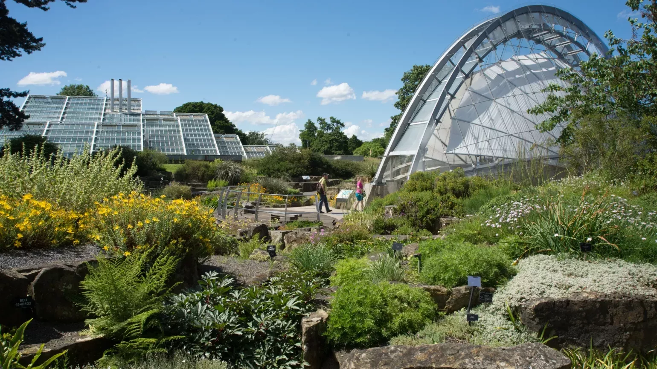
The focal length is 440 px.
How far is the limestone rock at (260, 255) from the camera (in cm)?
791.4
